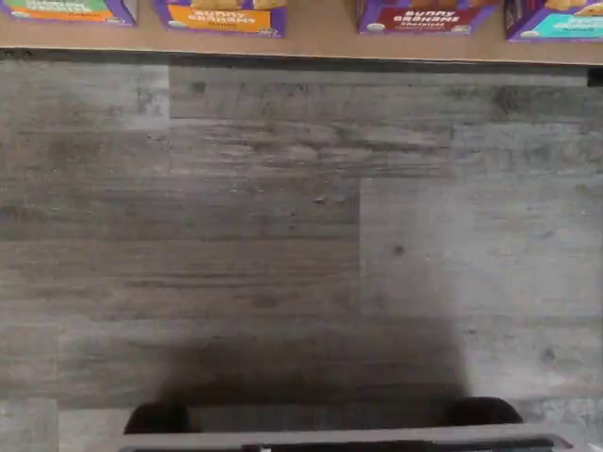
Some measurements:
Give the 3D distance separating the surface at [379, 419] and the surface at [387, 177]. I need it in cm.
approx. 32.1 centimetres

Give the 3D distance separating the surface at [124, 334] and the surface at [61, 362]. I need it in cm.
approx. 8.5 centimetres

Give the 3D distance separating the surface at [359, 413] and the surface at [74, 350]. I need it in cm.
approx. 37.7 centimetres

